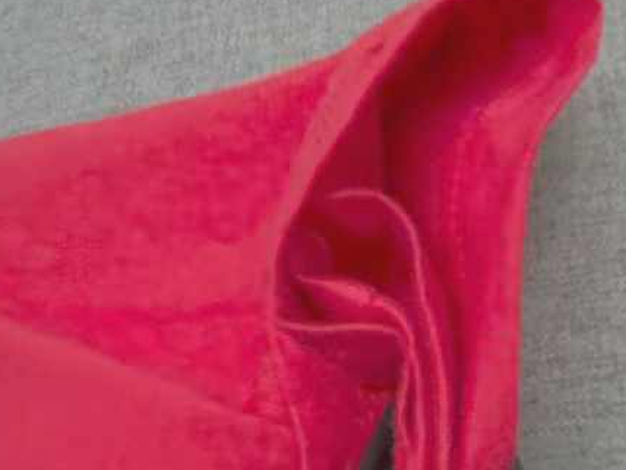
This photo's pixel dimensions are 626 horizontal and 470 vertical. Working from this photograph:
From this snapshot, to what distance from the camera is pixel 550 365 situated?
0.100 m

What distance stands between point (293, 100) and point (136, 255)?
3.9 centimetres

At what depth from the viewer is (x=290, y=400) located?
103 millimetres

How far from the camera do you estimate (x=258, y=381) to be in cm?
11.2

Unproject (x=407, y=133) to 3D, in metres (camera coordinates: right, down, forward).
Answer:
(0.015, -0.016, 0.118)

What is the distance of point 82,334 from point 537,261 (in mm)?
79

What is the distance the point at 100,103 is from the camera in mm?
180

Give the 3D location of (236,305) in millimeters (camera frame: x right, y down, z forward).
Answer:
(-13, 12, 122)

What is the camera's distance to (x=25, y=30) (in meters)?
0.217

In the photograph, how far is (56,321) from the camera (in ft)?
0.446

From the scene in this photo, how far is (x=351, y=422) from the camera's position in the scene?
9.9cm

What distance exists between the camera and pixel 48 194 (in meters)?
0.149

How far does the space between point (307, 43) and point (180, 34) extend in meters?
0.037

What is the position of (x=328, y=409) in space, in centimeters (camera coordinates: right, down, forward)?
(0.2, 2.4, 10.0)

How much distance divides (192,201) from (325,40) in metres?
0.049

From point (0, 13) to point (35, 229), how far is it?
107mm

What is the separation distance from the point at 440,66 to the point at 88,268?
2.83 inches

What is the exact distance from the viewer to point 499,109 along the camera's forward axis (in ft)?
0.376
